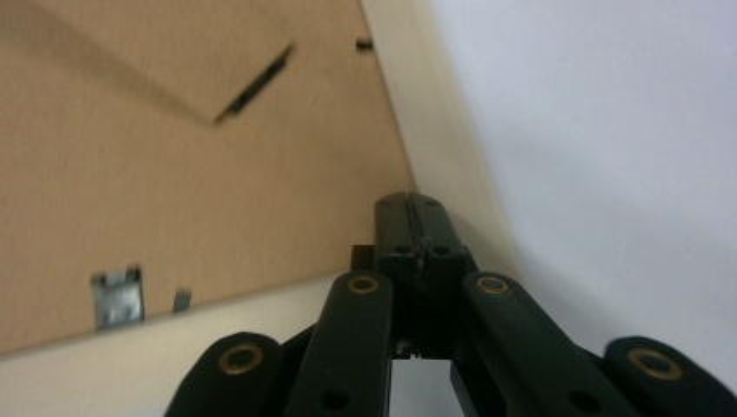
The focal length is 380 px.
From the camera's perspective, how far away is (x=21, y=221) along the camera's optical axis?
0.102 metres

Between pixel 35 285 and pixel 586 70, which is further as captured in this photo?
pixel 586 70

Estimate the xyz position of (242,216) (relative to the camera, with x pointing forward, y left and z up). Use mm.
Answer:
(106, 35, -2)

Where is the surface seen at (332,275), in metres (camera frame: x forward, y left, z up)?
(0.101, 0.009, -0.018)

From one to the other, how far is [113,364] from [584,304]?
0.474 feet

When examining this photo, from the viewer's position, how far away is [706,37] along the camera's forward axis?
0.161 metres

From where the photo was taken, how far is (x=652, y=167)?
0.477 ft

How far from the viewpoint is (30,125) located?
11.3cm

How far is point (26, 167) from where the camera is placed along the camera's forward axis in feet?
0.352

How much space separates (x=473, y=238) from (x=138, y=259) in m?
0.095

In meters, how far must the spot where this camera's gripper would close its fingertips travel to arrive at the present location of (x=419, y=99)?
0.045

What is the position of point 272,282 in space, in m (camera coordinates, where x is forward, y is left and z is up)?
(0.100, 0.025, -0.020)

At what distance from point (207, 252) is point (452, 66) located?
0.118m

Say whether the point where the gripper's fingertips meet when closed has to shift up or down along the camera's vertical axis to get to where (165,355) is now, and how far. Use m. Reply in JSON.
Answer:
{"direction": "down", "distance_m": 0.030}

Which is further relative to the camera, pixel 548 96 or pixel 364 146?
pixel 548 96

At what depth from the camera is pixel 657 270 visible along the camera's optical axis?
0.135 meters

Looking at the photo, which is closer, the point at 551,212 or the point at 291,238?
the point at 291,238

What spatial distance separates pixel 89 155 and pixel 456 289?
11.0cm

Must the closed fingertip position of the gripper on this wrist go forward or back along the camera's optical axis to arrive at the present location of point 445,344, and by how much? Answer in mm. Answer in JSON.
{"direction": "back", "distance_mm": 34}

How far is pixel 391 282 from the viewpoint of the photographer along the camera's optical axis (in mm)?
77

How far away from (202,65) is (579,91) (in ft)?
0.472

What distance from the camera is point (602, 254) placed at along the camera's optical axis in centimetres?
13.7

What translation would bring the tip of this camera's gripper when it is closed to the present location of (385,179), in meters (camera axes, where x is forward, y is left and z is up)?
(0.001, 0.004, 0.015)

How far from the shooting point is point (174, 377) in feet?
0.304

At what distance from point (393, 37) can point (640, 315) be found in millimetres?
132
